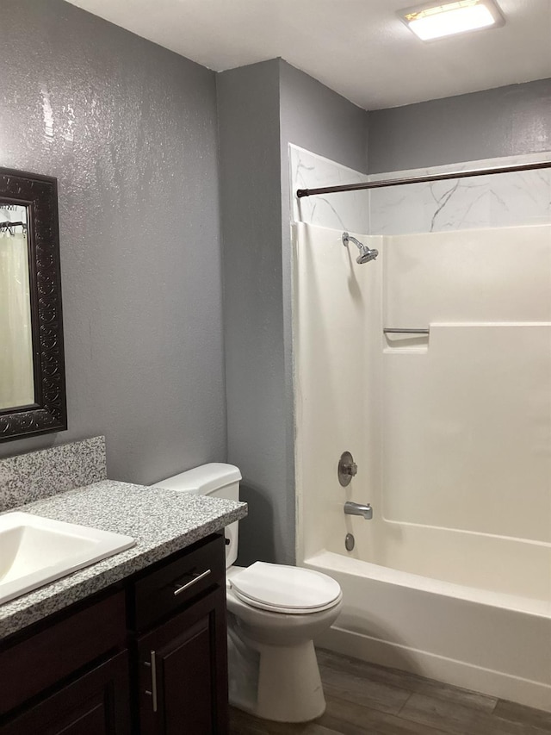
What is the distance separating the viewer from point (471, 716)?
7.52 feet

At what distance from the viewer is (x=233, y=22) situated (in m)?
2.28

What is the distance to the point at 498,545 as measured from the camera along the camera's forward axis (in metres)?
3.08

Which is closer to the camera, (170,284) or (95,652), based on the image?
(95,652)

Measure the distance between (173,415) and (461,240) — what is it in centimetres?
156

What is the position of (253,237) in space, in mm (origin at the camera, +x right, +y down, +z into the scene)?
(-89, -529, 2746)

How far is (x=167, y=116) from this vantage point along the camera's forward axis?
8.22 ft

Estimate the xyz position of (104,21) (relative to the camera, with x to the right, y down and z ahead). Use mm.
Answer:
(-566, -1146, 2234)

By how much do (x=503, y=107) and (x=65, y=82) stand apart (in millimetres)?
1944

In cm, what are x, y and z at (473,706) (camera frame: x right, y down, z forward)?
(69, 118, 235)

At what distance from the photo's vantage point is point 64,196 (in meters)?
2.12

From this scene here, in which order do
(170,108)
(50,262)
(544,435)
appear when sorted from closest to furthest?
(50,262) → (170,108) → (544,435)

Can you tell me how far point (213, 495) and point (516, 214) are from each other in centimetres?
185

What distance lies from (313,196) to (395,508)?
1.55m

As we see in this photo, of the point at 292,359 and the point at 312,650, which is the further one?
the point at 292,359

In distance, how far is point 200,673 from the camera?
71.7 inches

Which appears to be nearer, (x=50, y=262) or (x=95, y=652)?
(x=95, y=652)

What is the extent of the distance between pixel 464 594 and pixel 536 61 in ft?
6.94

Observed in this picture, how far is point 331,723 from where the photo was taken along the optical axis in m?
2.26

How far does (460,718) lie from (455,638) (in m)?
0.28

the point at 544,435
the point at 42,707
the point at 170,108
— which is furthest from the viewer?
the point at 544,435

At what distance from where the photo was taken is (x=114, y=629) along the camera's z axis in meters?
1.57

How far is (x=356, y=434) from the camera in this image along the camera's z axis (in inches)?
126
